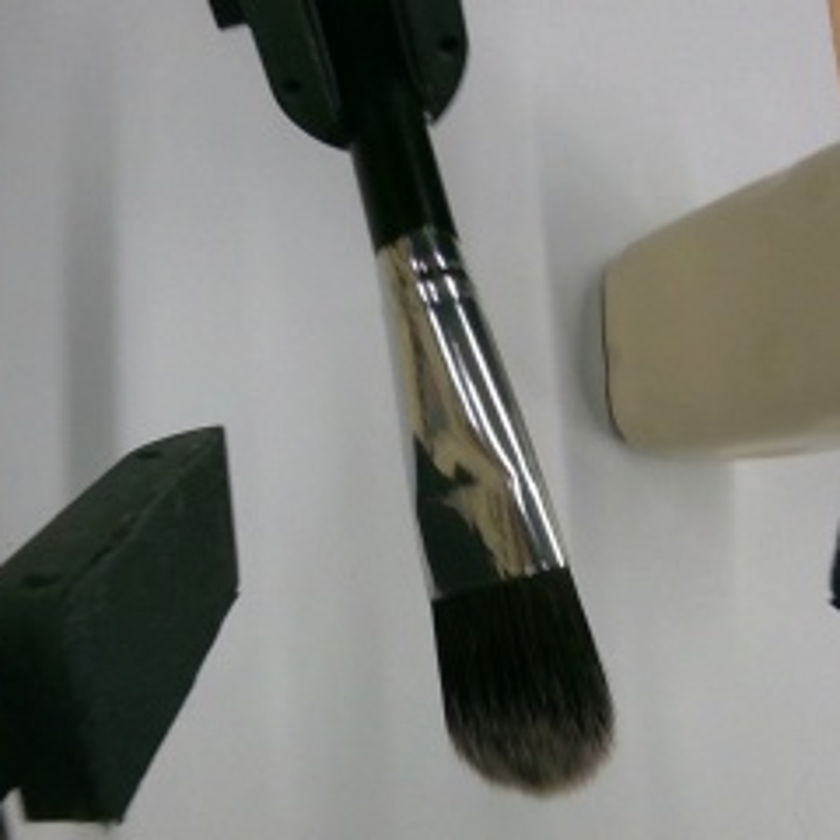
When handing tools across in bottom-to-top image order, which of the cup or the silver ferrule passes over first?
A: the cup
B: the silver ferrule
-> B
Cropping away the half of the image without the cup, which half would be kept, left or right?
A: left
B: right
-> B
Should a centred tool travel away from or towards the left side of the frame to grab the cup?
A: away from
B: towards
-> A
In a Cartesian frame with y pointing up over the image, would subtracting the y of the silver ferrule from the y of the cup give a negative or positive number?
A: positive
B: negative
-> A
Would it be a mistake to say the cup is farther from the camera than the silver ferrule?
A: no
B: yes
-> A
